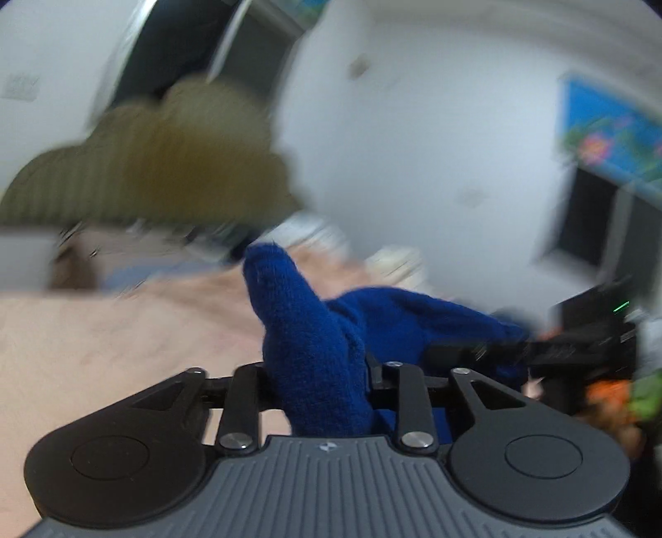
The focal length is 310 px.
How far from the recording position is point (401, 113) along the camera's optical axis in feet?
6.817

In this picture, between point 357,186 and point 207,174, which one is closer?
point 207,174

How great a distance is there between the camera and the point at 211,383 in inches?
3.33

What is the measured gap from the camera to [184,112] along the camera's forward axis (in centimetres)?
119.8

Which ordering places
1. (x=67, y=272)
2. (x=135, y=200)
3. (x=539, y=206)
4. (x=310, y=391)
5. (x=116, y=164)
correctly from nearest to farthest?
(x=310, y=391)
(x=67, y=272)
(x=116, y=164)
(x=135, y=200)
(x=539, y=206)

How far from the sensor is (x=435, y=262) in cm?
207.8

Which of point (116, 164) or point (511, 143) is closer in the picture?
point (116, 164)

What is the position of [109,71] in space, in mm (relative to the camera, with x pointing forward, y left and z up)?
(849, 928, 867)

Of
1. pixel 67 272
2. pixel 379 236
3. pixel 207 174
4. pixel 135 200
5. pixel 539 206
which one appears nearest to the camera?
pixel 67 272

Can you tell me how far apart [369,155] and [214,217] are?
1.274m

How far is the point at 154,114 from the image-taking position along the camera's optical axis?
1.075 meters

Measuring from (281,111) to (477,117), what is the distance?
4.477 ft

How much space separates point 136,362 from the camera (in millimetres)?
375

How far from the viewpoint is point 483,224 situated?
6.203 feet

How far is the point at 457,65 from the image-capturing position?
1809mm

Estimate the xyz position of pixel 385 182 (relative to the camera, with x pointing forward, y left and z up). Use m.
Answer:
(2.199, -0.433, 0.687)

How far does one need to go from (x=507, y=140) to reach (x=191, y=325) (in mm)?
2175

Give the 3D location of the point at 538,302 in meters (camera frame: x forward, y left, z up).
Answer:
(1.739, -1.426, -0.185)

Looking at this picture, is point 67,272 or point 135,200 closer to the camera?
point 67,272

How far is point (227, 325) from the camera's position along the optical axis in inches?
22.43

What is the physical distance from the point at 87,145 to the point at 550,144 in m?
2.618

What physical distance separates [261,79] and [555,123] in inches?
78.58

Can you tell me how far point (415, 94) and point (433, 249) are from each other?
3.953 feet
